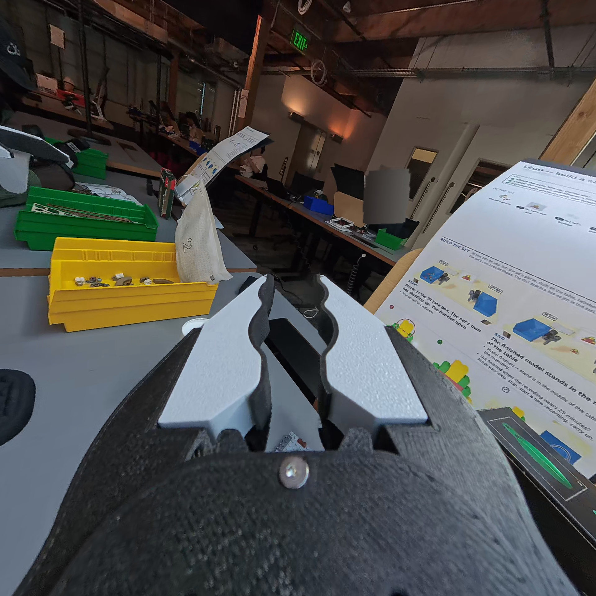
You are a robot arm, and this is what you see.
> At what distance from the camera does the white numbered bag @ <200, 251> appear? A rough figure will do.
Maybe 577 mm.
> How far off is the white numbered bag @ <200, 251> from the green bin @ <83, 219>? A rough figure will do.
About 326 mm apart.
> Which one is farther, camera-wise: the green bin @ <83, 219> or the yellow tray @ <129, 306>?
It's the green bin.
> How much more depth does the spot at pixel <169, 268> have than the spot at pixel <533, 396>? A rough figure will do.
That's about 413 mm.
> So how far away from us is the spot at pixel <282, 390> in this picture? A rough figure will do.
497 mm.
